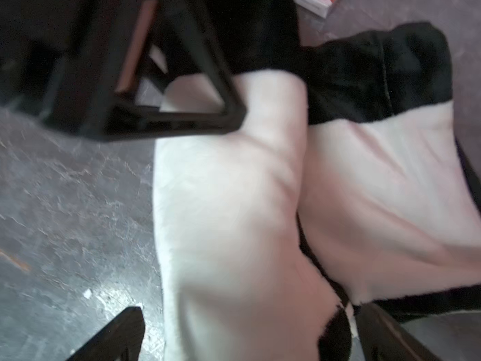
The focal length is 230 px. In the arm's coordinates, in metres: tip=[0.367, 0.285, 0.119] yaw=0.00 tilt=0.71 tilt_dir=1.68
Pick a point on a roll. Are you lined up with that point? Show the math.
Roll: at (236, 217)
Where the gripper would land, going straight down: (250, 315)
Gap right in the picture ~ -0.007 m
Gap up in the picture ~ 0.042 m
Picture right, in the arm's axes = (cos(yaw), sin(yaw)) = (cos(0.00), sin(0.00)) = (1.000, 0.000)
Picture up, in the arm's axes = (-sin(yaw), cos(yaw)) = (0.000, 1.000)
Move = gap right * picture right + gap up * picture up = -0.007 * (1.000, 0.000) + 0.042 * (0.000, 1.000) = (-0.007, 0.042) m
New position = tip + move = (0.367, 0.285) + (-0.007, 0.042) = (0.360, 0.327) m
Distance to move = sqrt((-0.007)**2 + 0.042**2) = 0.043 m
Lined up (within 0.02 m)? 0.043 >= 0.02, so no
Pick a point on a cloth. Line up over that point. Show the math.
Cloth: at (395, 200)
Where the gripper would land, going straight down: (250, 315)
Gap right in the picture ~ 0.107 m
Gap up in the picture ~ 0.064 m
Picture right, in the arm's axes = (cos(yaw), sin(yaw)) = (cos(0.00), sin(0.00)) = (1.000, 0.000)
Picture up, in the arm's axes = (-sin(yaw), cos(yaw)) = (0.000, 1.000)
Move = gap right * picture right + gap up * picture up = 0.107 * (1.000, 0.000) + 0.064 * (0.000, 1.000) = (0.107, 0.064) m
New position = tip + move = (0.367, 0.285) + (0.107, 0.064) = (0.474, 0.349) m
Distance to move = sqrt(0.107**2 + 0.064**2) = 0.125 m
Lined up before moving (within 0.02 m)? 0.125 >= 0.02, so no
